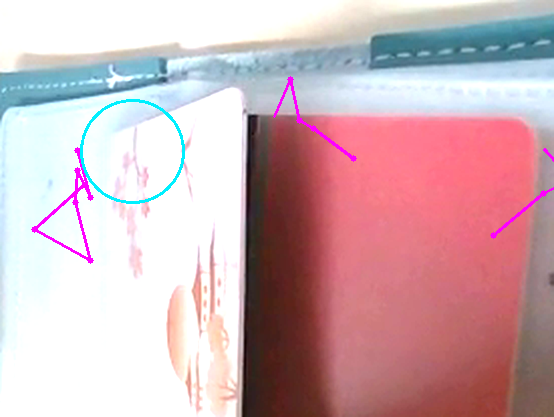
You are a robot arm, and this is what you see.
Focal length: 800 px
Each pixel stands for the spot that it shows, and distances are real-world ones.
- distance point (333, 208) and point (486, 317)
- 1 inch
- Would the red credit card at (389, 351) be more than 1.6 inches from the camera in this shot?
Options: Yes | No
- Yes
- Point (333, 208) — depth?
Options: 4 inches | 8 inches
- 4 inches
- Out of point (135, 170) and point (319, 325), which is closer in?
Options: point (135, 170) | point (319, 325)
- point (319, 325)
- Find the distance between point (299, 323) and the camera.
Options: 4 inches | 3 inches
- 4 inches
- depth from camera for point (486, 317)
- 3 inches
